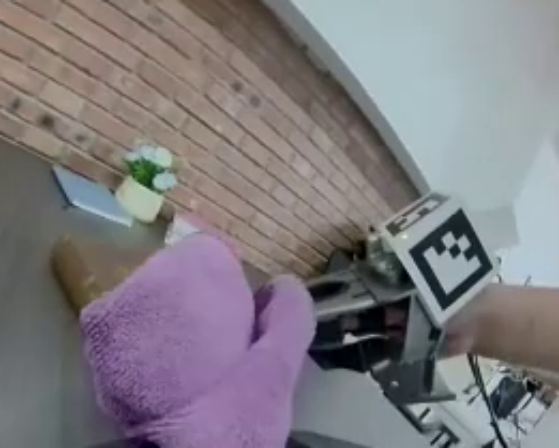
Input: Give me the range from the camera to the spot at <80, 346>.
Output: 22.3 centimeters.
Input: Where in the image can you see the purple cloth?
Output: <195, 376>
Input: i need the depth for the spot at <337, 198>
Output: 127.9 centimeters.
